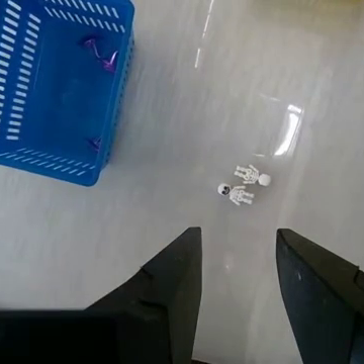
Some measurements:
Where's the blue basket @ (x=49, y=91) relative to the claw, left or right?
left
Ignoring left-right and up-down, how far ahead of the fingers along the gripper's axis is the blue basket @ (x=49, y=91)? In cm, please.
23.0 centimetres
